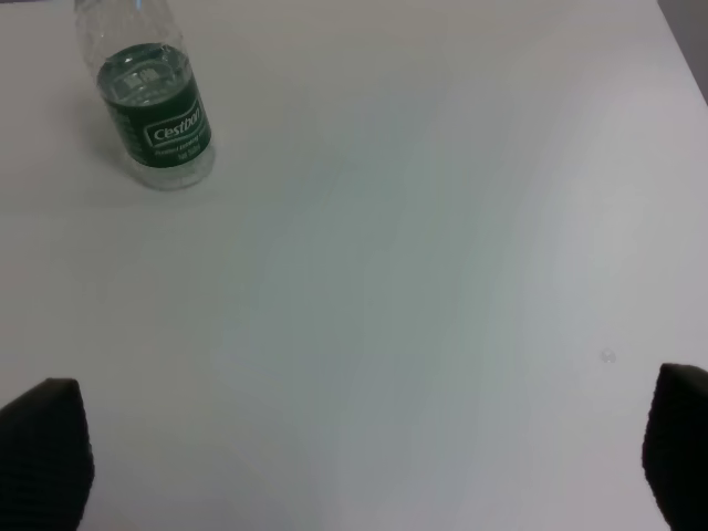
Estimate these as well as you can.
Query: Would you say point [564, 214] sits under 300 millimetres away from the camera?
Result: No
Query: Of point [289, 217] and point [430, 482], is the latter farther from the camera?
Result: No
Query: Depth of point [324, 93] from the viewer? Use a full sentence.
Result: Judging by eye, point [324, 93] is 533 millimetres from the camera.
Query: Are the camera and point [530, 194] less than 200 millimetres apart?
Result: No
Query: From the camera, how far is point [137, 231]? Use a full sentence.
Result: The distance from the camera to point [137, 231] is 451 millimetres.
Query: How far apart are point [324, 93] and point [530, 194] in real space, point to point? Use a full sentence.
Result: Going straight from point [324, 93] to point [530, 194] covers 183 millimetres.
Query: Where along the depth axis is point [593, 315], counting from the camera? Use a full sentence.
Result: From where the picture was taken, point [593, 315] is about 406 millimetres away.
